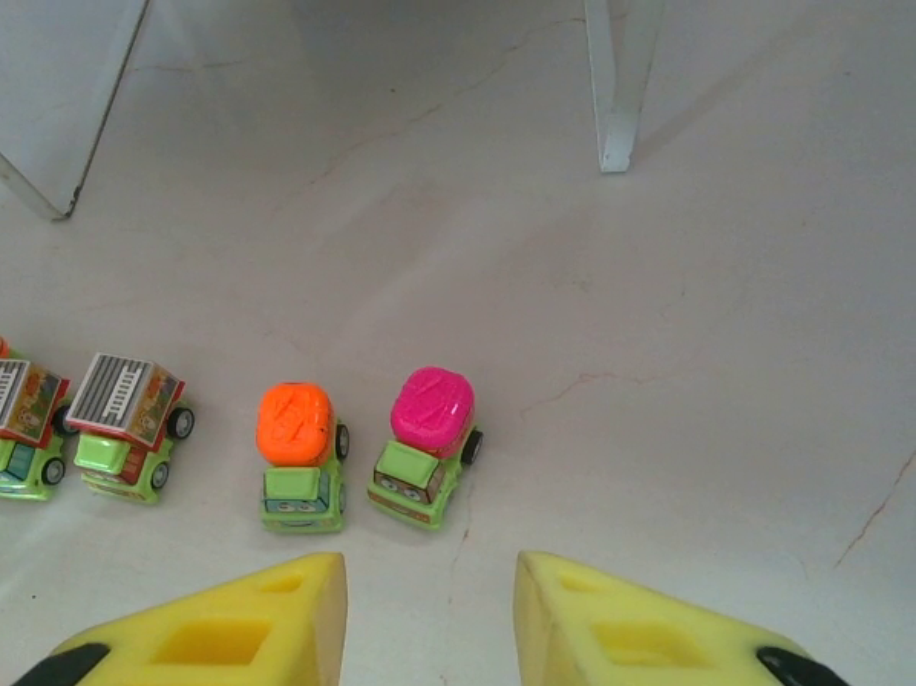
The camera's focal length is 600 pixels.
(1) Is the orange-topped truck @ (299, 460)'s pixel column index in the image lower than the grey-roofed truck @ (127, 418)'s?
Solution: no
(2) Tap the pink-topped truck @ (428, 444) on its right side, camera view. Does the pink-topped truck @ (428, 444) end up farther or closer, relative to the grey-roofed truck @ (127, 418)?
Solution: closer
